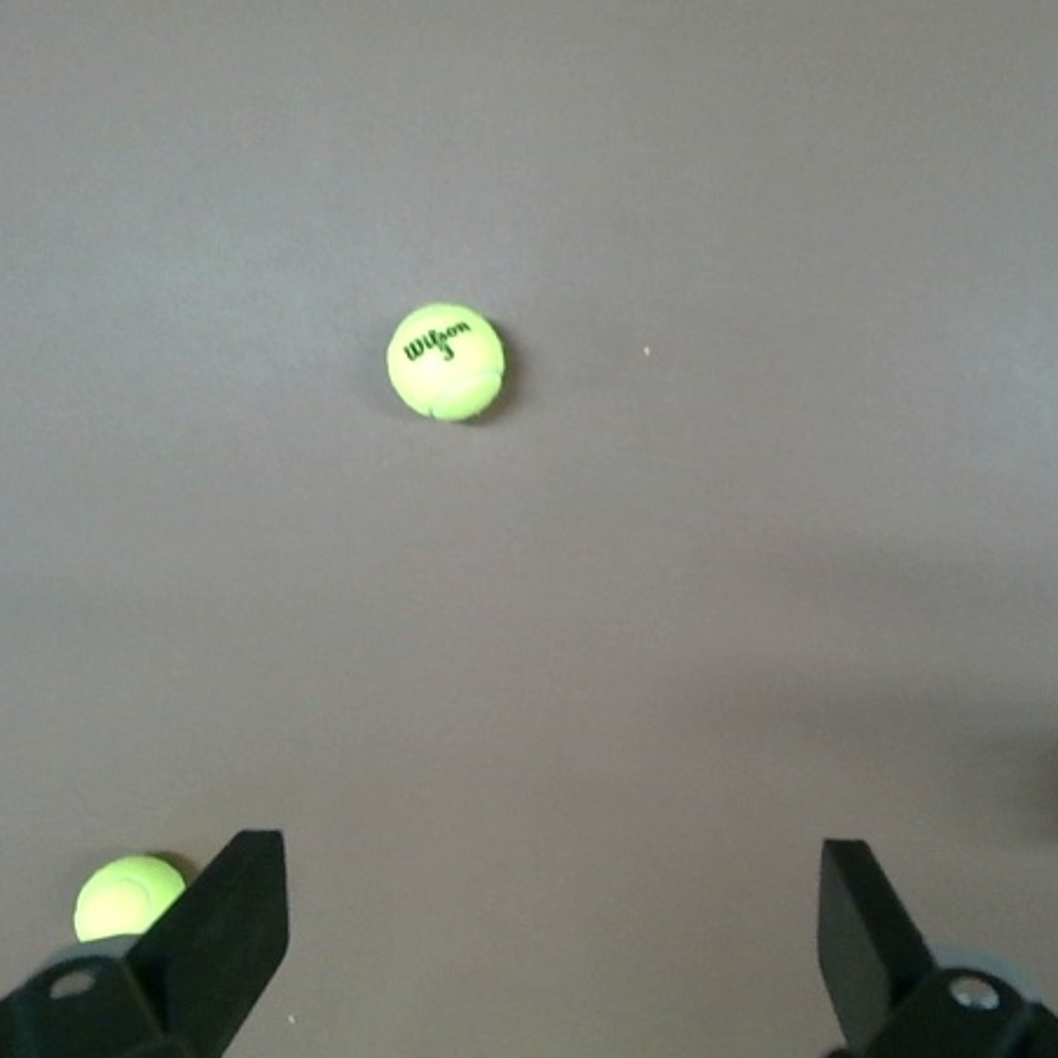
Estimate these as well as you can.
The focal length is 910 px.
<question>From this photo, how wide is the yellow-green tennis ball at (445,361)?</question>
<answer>Approx. 6.9 centimetres</answer>
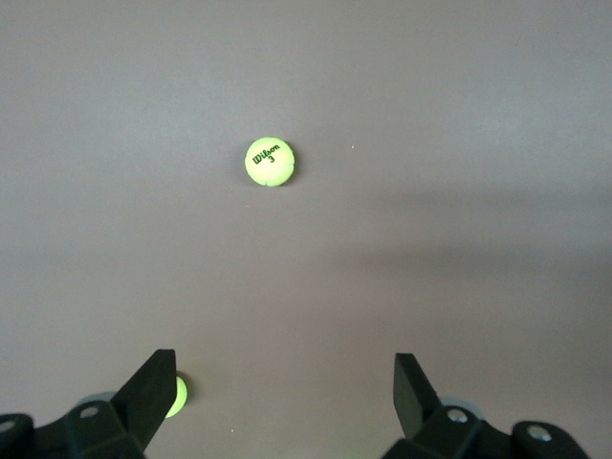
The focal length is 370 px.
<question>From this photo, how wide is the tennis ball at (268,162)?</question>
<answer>Approx. 7.0 centimetres</answer>
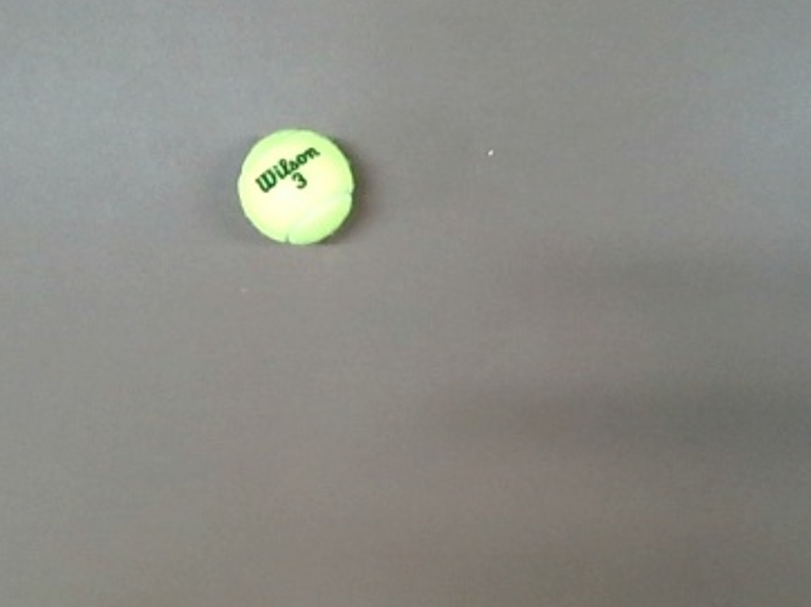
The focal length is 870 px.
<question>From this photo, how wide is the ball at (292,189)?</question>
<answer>Approx. 6.8 centimetres</answer>
